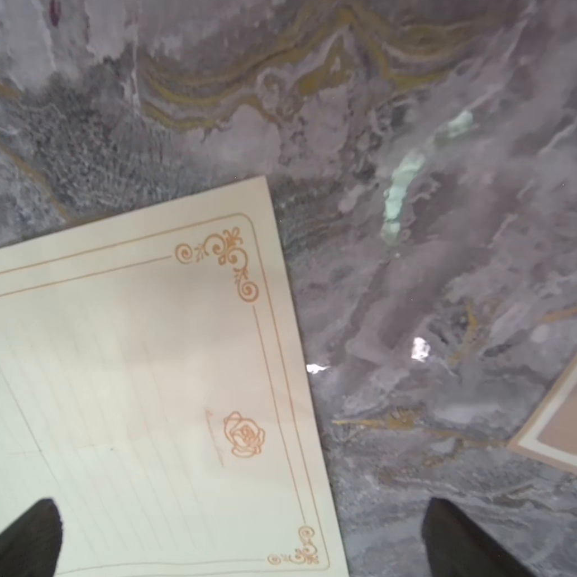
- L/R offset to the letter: 0.064 metres to the left
